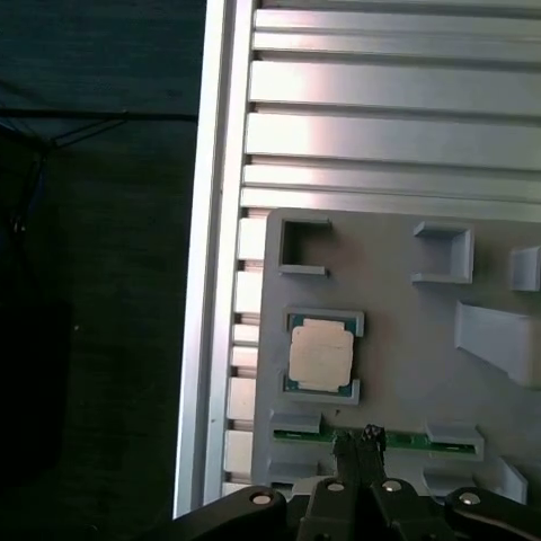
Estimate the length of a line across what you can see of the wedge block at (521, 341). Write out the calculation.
Actual size ≈ 2.8 cm
Endpoints: (515, 382), (526, 316)
Size in pixels = sqrt((526 - 515)^2 + (382 - 316)^2) = 67 px
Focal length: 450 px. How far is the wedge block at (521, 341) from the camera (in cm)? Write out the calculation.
Depth = focal length * actual size / size in pixels = 450 * 2.8 / 67 = 18.8 cm
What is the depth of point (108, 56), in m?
1.216
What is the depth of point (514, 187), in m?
0.325
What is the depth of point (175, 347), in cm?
116.8
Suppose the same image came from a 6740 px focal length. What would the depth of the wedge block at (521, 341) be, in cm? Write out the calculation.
Depth = focal length * actual size / size in pixels = 6740 * 2.8 / 67 = 281.7 cm
